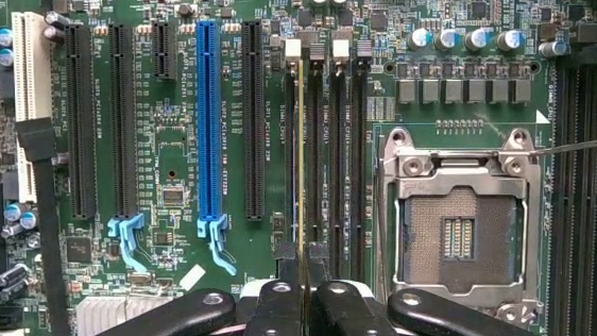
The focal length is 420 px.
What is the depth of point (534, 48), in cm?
19.0
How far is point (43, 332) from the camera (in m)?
0.207
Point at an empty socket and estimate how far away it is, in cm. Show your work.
Location: (456, 230)
Opposite edges: (382, 217), (538, 219)
Apparent size = √((538 − 382)² + (219 − 217)²) = 156 px
True size ≈ 7.2 cm
Distance = focal length × true size / apparent size = 420 × 7.2 / 156 = 19.4 cm
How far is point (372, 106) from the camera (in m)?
0.195
